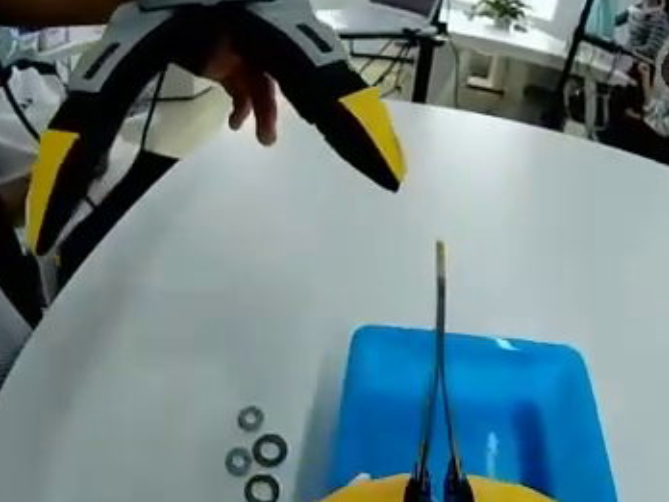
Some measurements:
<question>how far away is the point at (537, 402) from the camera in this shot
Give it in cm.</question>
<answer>19.9</answer>
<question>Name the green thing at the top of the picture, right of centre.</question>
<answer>It's a leafy plant.</answer>
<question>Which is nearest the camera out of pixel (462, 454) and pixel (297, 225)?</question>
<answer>pixel (462, 454)</answer>
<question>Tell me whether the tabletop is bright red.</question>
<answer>No, it's white.</answer>
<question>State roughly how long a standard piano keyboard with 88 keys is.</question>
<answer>A standard 88-key piano keyboard is about 1.2 metres long.</answer>
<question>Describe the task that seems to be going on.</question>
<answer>It looks like small metal rings are being picked up with a tweezer-like gripper and moved to or from a blue tray.</answer>
